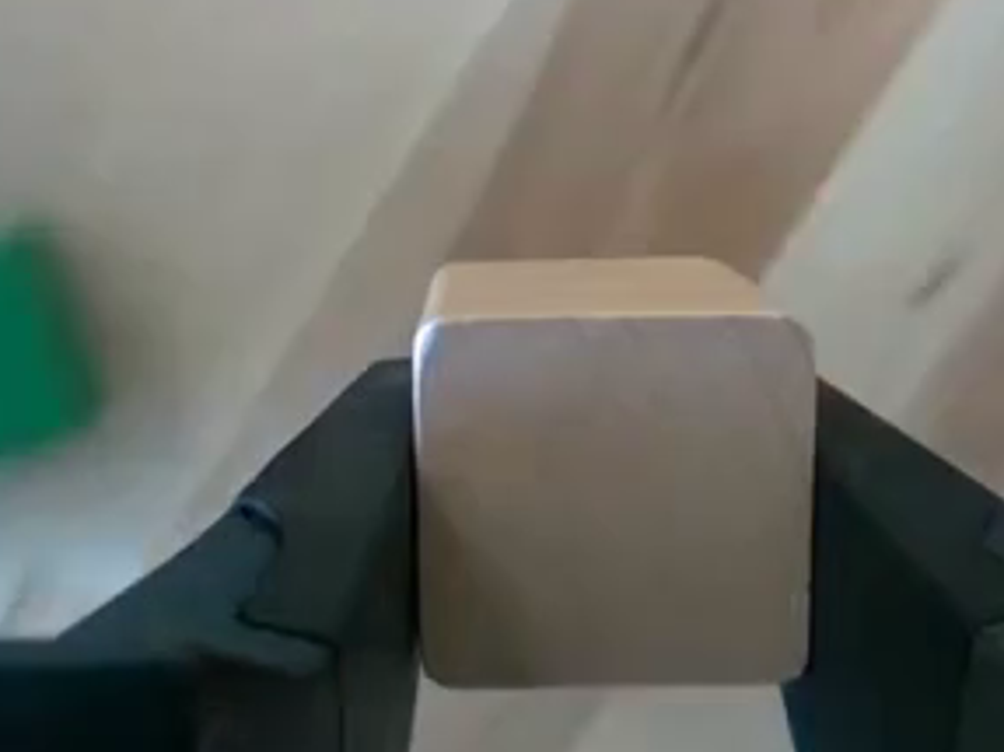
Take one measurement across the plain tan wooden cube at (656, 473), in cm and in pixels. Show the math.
Physical size ≈ 2.9 cm
Opposite edges: (418, 473), (809, 473)
Apparent size = 809 - 418 = 391 px
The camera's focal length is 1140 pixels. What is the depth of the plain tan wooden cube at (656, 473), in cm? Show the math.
Depth = focal length * physical size / apparent size = 1140 * 2.9 / 391 = 8.5 cm
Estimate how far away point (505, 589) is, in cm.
8.2
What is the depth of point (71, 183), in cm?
13.0
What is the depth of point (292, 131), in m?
0.132
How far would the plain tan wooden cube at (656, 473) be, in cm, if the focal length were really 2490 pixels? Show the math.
Depth = focal length * physical size / apparent size = 2490 * 2.9 / 391 = 18.5 cm
